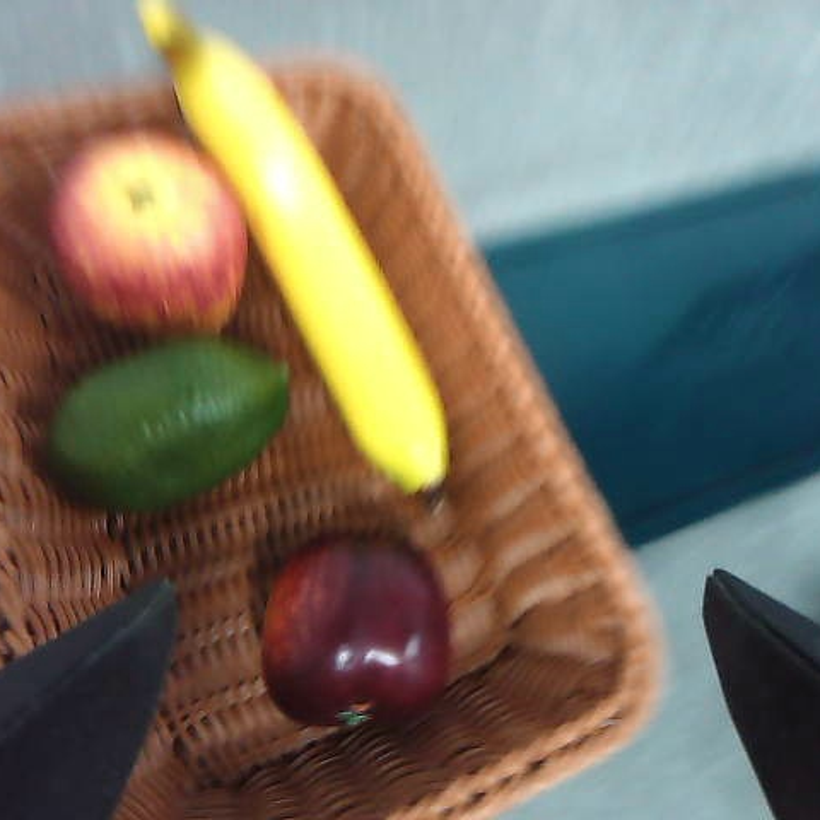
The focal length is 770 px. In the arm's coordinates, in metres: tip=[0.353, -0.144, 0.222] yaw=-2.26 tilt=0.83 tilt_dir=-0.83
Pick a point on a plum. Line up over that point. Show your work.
Plum: pixel (357, 627)
Going straight down, the gripper lands at: (380, 695)
Error right in the picture: about -0.009 m
Error up in the picture: about 0.019 m
Picture right, in the arm's axes = (cos(yaw), sin(yaw)) = (cos(-2.26), sin(-2.26)) = (-0.636, -0.772)
Picture up, in the arm's axes = (-sin(yaw), cos(yaw)) = (0.772, -0.636)
Move = error right * picture right + error up * picture up = -0.009 * (-0.636, -0.772) + 0.019 * (0.772, -0.636) = (0.020, -0.005) m
Goal = tip + move = (0.353, -0.144) + (0.020, -0.005) = (0.373, -0.149) m
Length of the move = sqrt(0.020^2 + (-0.005)^2) = 0.021 m
Lined up before the move (within 0.02 m)? 0.021 >= 0.02, so no
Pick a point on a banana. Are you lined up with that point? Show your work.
Banana: pixel (313, 258)
Going straight down, the gripper lands at: (380, 695)
Error right in the picture: about -0.032 m
Error up in the picture: about 0.160 m
Picture right, in the arm's axes = (cos(yaw), sin(yaw)) = (cos(-2.26), sin(-2.26)) = (-0.636, -0.772)
Picture up, in the arm's axes = (-sin(yaw), cos(yaw)) = (0.772, -0.636)
Move = error right * picture right + error up * picture up = -0.032 * (-0.636, -0.772) + 0.160 * (0.772, -0.636) = (0.144, -0.077) m
Goal = tip + move = (0.353, -0.144) + (0.144, -0.077) = (0.497, -0.221) m
Length of the move = sqrt(0.144^2 + (-0.077)^2) = 0.163 m
Lined up (within 0.02 m)? 0.163 >= 0.02, so no
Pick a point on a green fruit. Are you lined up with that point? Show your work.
Green fruit: pixel (166, 424)
Going straight down, the gripper lands at: (380, 695)
Error right in the picture: about -0.076 m
Error up in the picture: about 0.084 m
Picture right, in the arm's axes = (cos(yaw), sin(yaw)) = (cos(-2.26), sin(-2.26)) = (-0.636, -0.772)
Picture up, in the arm's axes = (-sin(yaw), cos(yaw)) = (0.772, -0.636)
Move = error right * picture right + error up * picture up = -0.076 * (-0.636, -0.772) + 0.084 * (0.772, -0.636) = (0.113, 0.005) m
Goal = tip + move = (0.353, -0.144) + (0.113, 0.005) = (0.466, -0.139) m
Length of the move = sqrt(0.113^2 + 0.005^2) = 0.113 m
Lined up (within 0.02 m)? 0.113 >= 0.02, so no
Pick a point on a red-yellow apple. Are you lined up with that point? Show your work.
Red-yellow apple: pixel (151, 231)
Going straight down, the gripper lands at: (380, 695)
Error right in the picture: about -0.087 m
Error up in the picture: about 0.148 m
Picture right, in the arm's axes = (cos(yaw), sin(yaw)) = (cos(-2.26), sin(-2.26)) = (-0.636, -0.772)
Picture up, in the arm's axes = (-sin(yaw), cos(yaw)) = (0.772, -0.636)
Move = error right * picture right + error up * picture up = -0.087 * (-0.636, -0.772) + 0.148 * (0.772, -0.636) = (0.170, -0.027) m
Goal = tip + move = (0.353, -0.144) + (0.170, -0.027) = (0.523, -0.171) m
Length of the move = sqrt(0.170^2 + (-0.027)^2) = 0.172 m
Lined up (within 0.02 m)? 0.172 >= 0.02, so no
